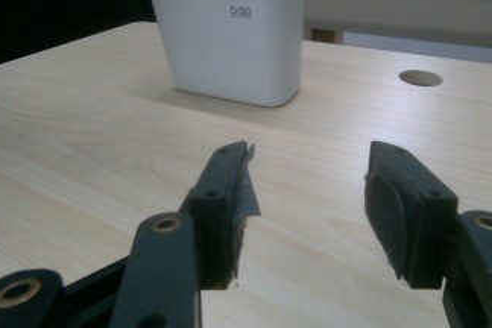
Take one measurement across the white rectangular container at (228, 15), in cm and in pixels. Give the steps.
True span ≈ 14.3 cm
Edge pixels: (163, 40), (301, 40)
Span in pixels = 301 − 163 = 138 px
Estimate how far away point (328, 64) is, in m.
0.433
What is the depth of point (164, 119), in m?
0.325
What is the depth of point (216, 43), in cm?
31.4
